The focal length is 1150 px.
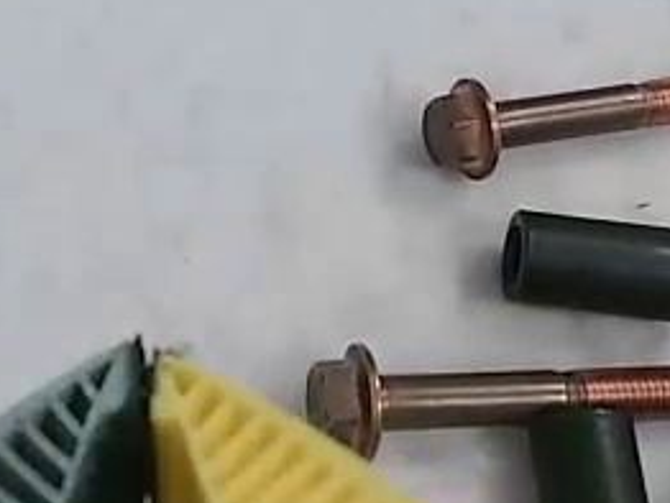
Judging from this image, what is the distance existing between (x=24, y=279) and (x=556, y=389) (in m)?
0.105

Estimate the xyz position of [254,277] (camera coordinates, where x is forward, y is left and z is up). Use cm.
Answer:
(23.4, 1.6, -0.5)

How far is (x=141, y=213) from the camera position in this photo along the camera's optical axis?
0.238m

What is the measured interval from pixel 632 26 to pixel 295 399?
11.7 cm

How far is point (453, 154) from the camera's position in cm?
23.8

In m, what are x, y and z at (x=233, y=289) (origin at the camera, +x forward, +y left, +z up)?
(0.232, 0.020, -0.008)

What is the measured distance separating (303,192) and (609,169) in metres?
0.066

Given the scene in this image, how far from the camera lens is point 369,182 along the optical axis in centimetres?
24.5

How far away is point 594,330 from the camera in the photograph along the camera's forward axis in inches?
9.30

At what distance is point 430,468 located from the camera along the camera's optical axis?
223 millimetres

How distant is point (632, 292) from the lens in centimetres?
23.0

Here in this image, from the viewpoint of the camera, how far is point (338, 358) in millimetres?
228

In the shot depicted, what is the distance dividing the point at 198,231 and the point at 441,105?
0.057 meters

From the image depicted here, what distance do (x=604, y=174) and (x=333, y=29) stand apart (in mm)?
67

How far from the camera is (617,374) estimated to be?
0.227 m

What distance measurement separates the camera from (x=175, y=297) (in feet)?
0.755

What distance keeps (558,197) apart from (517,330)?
3.2cm

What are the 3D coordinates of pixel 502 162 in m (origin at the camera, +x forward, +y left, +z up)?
(0.250, -0.036, 0.019)
